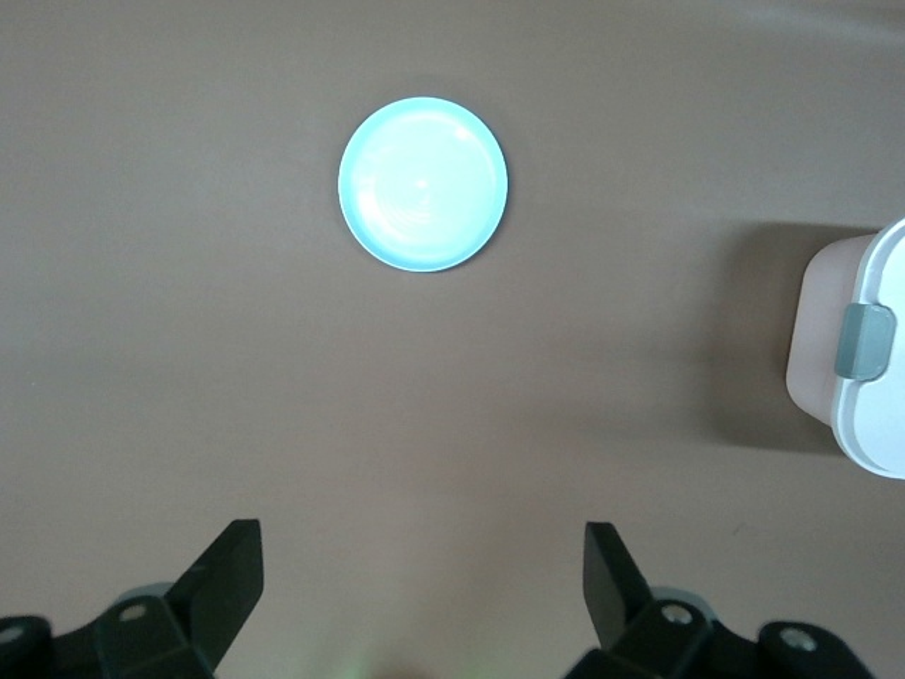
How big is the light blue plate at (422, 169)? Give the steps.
True span ≈ 18.5 cm
Opposite edges: (422, 98), (422, 270)
Span in pixels = 270 − 98 = 172 px
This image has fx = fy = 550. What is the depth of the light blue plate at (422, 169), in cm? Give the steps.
Depth = focal length × true span / span in pixels = 550 × 18.5 / 172 = 59.2 cm
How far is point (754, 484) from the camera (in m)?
0.646
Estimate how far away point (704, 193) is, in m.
0.600
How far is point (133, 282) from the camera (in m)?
0.651
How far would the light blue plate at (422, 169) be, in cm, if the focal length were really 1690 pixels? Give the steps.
Depth = focal length × true span / span in pixels = 1690 × 18.5 / 172 = 181.8 cm
